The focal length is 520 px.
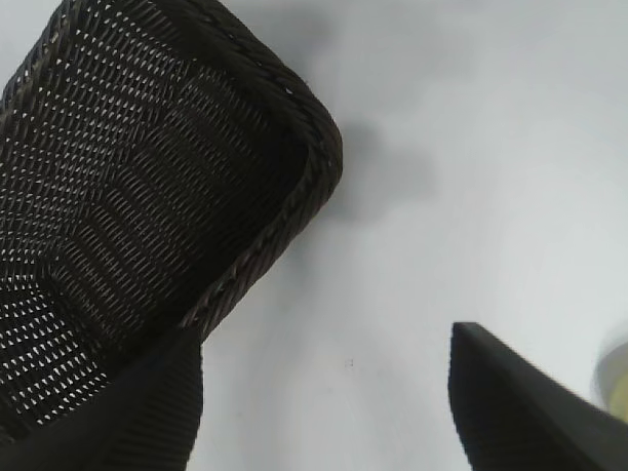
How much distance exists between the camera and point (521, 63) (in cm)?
31.7

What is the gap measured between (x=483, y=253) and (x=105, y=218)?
0.901 feet

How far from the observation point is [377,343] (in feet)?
1.10

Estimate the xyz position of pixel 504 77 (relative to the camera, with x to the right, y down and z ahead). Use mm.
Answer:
(115, -96, 320)

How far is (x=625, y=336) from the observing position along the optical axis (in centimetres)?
29.2

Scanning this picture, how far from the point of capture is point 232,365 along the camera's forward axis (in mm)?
367

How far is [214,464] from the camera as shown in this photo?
0.37 meters

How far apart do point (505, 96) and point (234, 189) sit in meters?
0.19

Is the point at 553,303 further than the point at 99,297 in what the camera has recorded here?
No

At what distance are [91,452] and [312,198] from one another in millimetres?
186

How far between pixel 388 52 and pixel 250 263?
0.17 metres

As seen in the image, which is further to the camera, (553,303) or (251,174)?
(251,174)

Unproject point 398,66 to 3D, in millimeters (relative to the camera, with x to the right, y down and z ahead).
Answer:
(55, -110, 341)

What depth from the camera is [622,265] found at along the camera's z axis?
294mm

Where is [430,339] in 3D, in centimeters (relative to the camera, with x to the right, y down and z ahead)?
(7.2, 6.4, 32.5)

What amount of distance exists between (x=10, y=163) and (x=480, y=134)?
0.29m

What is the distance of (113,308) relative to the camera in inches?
15.91

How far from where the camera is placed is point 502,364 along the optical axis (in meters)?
0.10

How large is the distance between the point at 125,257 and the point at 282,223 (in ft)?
0.60

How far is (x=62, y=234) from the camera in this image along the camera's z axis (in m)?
0.40

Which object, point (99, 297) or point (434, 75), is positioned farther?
point (99, 297)
